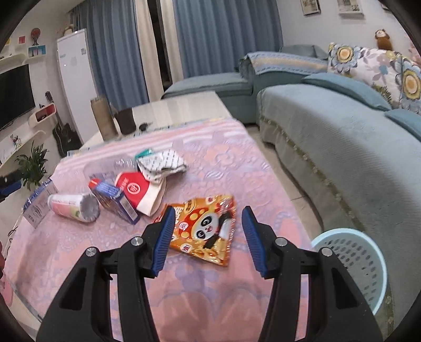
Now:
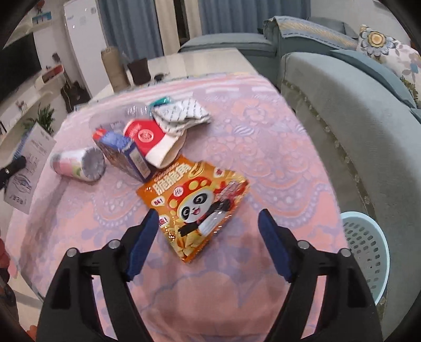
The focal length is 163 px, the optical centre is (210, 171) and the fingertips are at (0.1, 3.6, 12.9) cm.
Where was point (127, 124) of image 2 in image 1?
[117, 177]
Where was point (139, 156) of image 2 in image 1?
[127, 202]
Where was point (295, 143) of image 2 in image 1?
[260, 180]
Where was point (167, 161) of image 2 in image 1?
[153, 208]
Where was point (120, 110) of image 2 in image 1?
[110, 161]
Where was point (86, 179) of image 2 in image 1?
[83, 220]
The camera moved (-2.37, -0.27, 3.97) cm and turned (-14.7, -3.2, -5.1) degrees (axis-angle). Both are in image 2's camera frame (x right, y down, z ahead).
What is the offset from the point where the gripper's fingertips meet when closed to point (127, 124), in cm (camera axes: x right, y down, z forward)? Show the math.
In image 1: (117, 177)
Lens distortion: too large to triangulate
Depth by eye ≈ 18.7 cm
Right of the camera ≈ -10.8 cm
Down from the camera ≈ -6.2 cm
From the fingertips = (right, down, depth) − fingertips = (-10.8, -6.2, 18.7) − (0.1, 3.6, 12.9) = (-10.9, -9.8, 5.8) cm
Is that point where the fingertips would close? no
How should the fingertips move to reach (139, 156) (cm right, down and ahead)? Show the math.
In image 1: (127, 202)
Lens distortion: too large to triangulate
Depth by eye ≈ 16.3 cm
Right of the camera ≈ -7.6 cm
Down from the camera ≈ -1.6 cm
From the fingertips = (right, down, depth) − fingertips = (-7.6, -1.6, 16.3) − (0.1, 3.6, 12.9) = (-7.7, -5.2, 3.4) cm
Is that point where the fingertips would close? no
